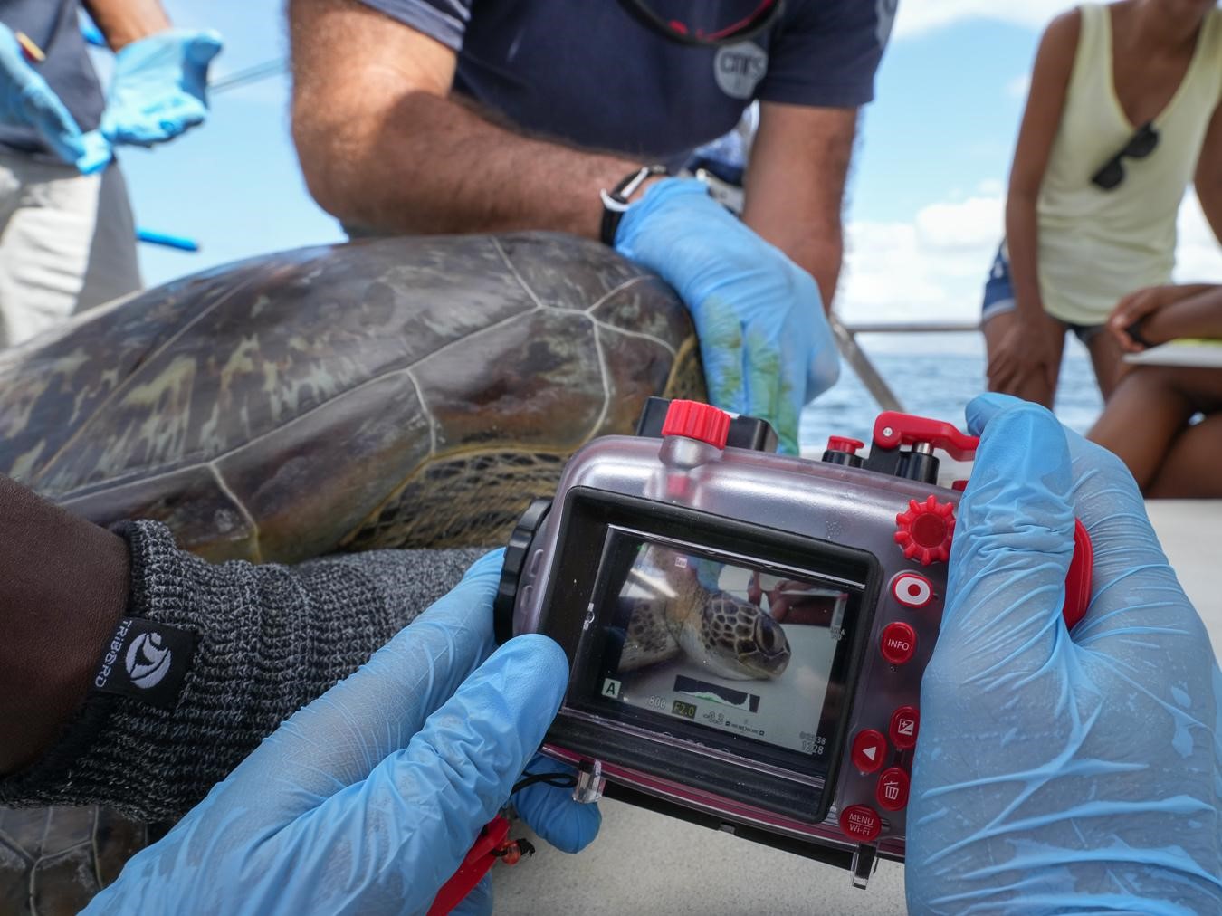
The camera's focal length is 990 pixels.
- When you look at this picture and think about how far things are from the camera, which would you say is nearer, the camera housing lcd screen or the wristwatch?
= camera housing lcd screen
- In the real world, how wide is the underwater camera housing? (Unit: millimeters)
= 137
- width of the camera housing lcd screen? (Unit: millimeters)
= 83
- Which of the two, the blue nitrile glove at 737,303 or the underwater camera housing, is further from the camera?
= blue nitrile glove
